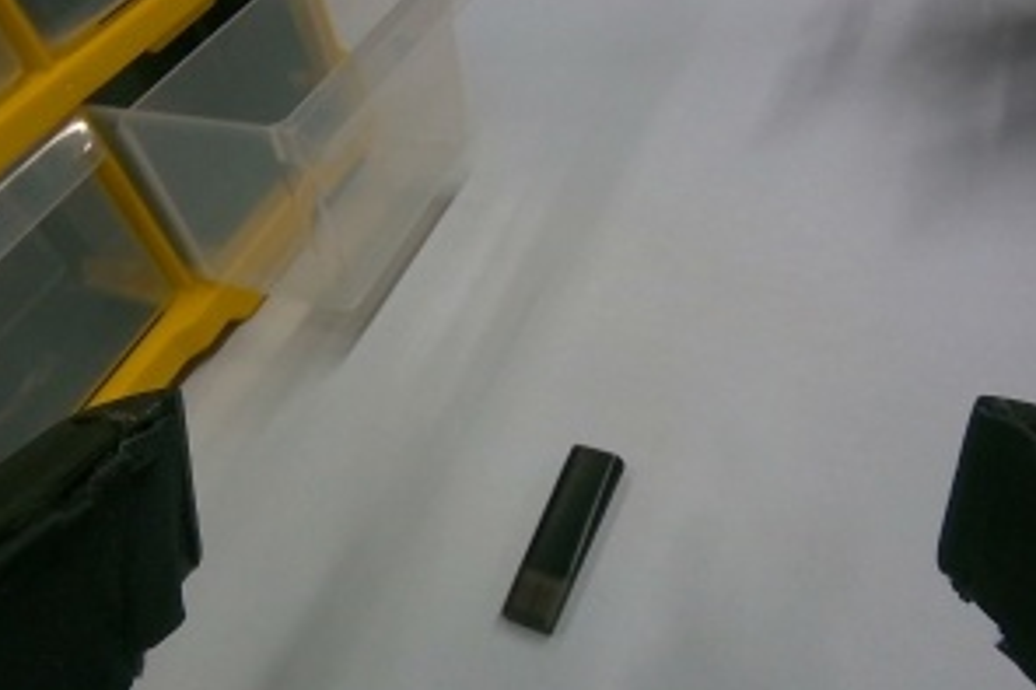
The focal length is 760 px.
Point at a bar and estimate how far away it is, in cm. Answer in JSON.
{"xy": [561, 537], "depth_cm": 23.2}
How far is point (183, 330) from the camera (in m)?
0.299
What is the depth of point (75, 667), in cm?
6.7
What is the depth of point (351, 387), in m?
0.295
